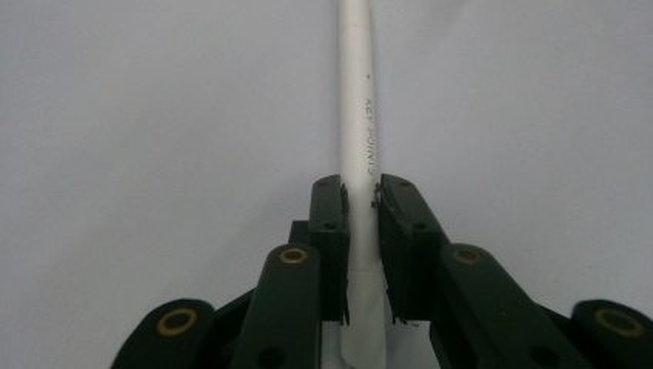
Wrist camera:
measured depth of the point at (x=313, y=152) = 0.12 meters
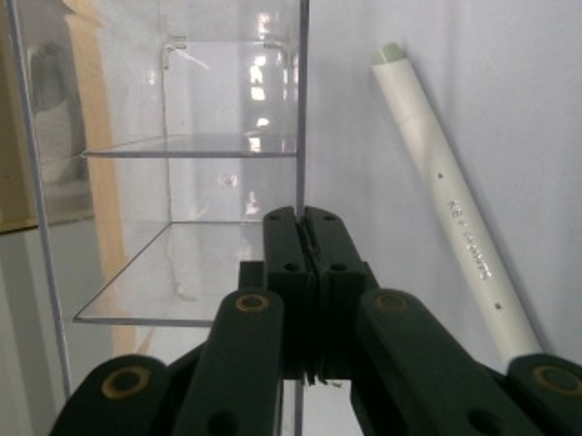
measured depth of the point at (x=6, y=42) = 1.08 meters
